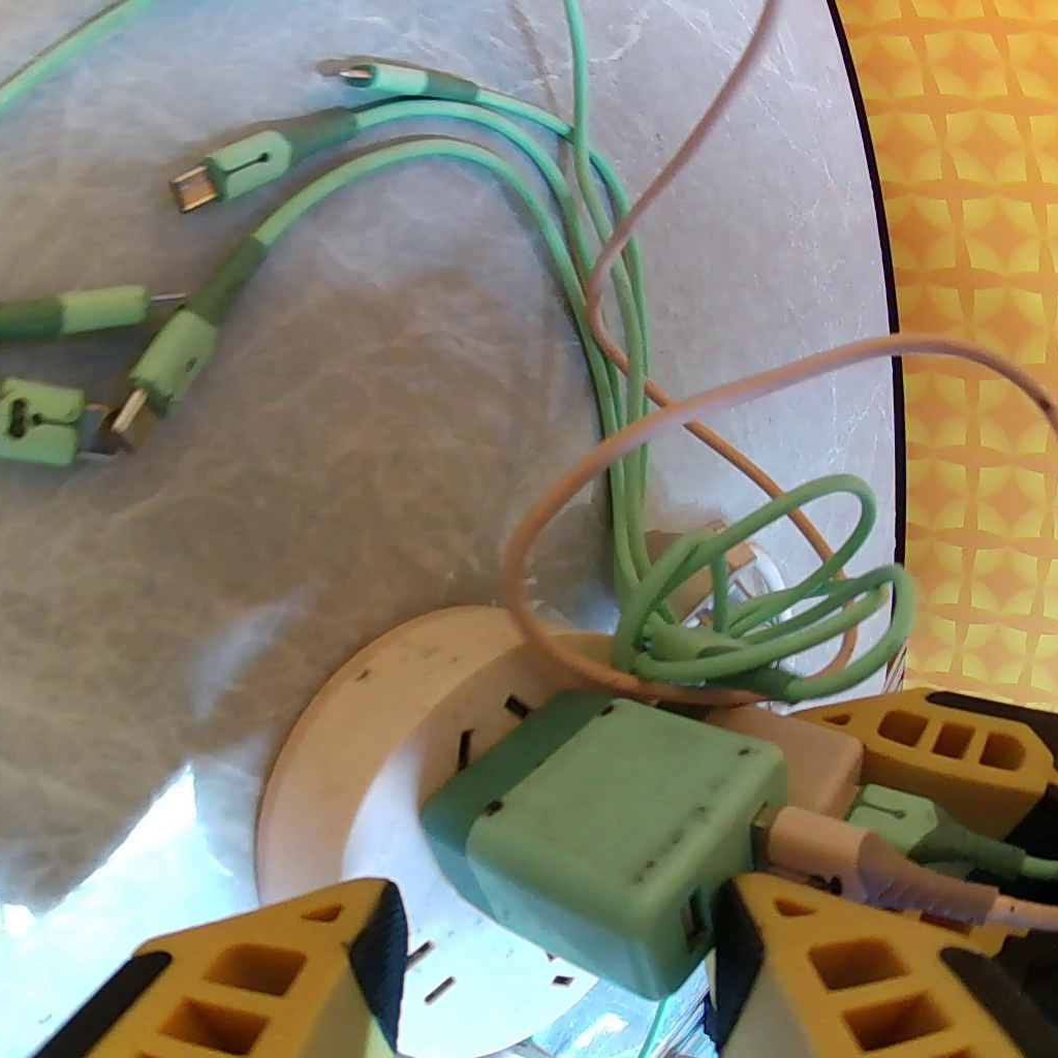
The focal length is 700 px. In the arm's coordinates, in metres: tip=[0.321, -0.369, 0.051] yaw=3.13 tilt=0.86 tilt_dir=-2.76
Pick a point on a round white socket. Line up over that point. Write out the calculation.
Round white socket: pixel (333, 744)
Where the gripper would land: (496, 872)
Gap right in the picture ≈ -0.005 m
Gap up in the picture ≈ 0.011 m
Picture right, in the arm's axes = (cos(yaw), sin(yaw)) = (cos(3.13), sin(3.13)) = (-1.000, 0.012)
Picture up, in the arm's axes = (-sin(yaw), cos(yaw)) = (-0.012, -1.000)
Move = gap right × picture right + gap up × picture up = -0.005 × (-1.000, 0.012) + 0.011 × (-0.012, -1.000) = (0.005, -0.011) m
New position = tip + move = (0.321, -0.369) + (0.005, -0.011) = (0.326, -0.380) m
Distance to move = √(0.005² + (-0.011)²) = 0.012 m
Lined up before moving (within 0.02 m)? 0.012 < 0.02, so yes
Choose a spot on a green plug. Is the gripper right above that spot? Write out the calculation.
Green plug: pixel (601, 827)
Where the gripper would land: (496, 872)
Gap right in the picture ≈ 0.007 m
Gap up in the picture ≈ 0.010 m
Picture right, in the arm's axes = (cos(yaw), sin(yaw)) = (cos(3.13), sin(3.13)) = (-1.000, 0.012)
Picture up, in the arm's axes = (-sin(yaw), cos(yaw)) = (-0.012, -1.000)
Move = gap right × picture right + gap up × picture up = 0.007 × (-1.000, 0.012) + 0.010 × (-0.012, -1.000) = (-0.007, -0.010) m
New position = tip + move = (0.321, -0.369) + (-0.007, -0.010) = (0.314, -0.379) m
Distance to move = √((-0.007)² + (-0.010)²) = 0.012 m
Lined up (within 0.02 m)? 0.012 < 0.02, so yes
